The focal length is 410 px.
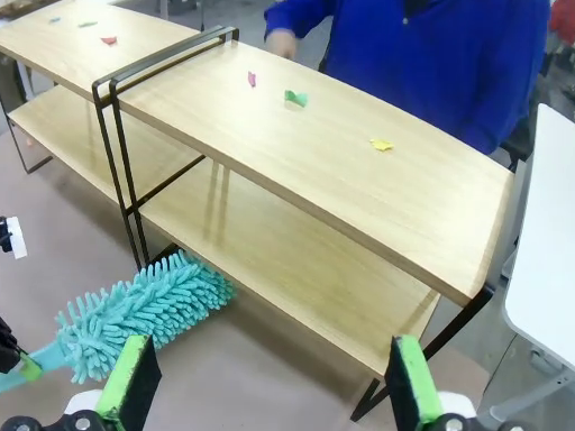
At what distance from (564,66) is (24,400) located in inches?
272.00

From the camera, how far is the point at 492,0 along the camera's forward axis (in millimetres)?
526

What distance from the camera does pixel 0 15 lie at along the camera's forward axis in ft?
1.804

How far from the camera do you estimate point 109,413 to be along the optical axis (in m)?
0.092

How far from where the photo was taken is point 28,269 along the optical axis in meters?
0.613

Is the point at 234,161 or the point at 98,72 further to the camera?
the point at 98,72

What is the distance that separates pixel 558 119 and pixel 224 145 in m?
1.613

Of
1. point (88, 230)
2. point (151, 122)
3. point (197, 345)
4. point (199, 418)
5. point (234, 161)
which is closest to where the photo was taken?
point (234, 161)

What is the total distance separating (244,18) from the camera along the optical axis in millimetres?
3220

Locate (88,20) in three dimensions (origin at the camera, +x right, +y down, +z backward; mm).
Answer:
(-311, -319, -545)

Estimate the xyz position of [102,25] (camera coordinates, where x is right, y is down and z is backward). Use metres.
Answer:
(-0.276, -0.297, -0.532)

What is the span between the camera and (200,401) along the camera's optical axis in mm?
519

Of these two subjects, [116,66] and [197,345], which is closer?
[116,66]

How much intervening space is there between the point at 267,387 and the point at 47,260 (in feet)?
1.453

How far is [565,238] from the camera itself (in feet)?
2.959

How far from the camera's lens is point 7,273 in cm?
60.1

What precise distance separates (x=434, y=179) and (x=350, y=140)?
0.089 metres

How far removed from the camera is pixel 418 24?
62.7 cm

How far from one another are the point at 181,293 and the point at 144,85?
25.9 cm

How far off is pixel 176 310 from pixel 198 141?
0.772 feet

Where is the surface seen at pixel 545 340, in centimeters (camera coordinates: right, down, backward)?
(52.7, 24.1, -68.1)

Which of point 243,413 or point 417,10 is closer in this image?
point 243,413

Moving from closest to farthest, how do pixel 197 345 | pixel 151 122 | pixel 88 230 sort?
pixel 151 122, pixel 197 345, pixel 88 230
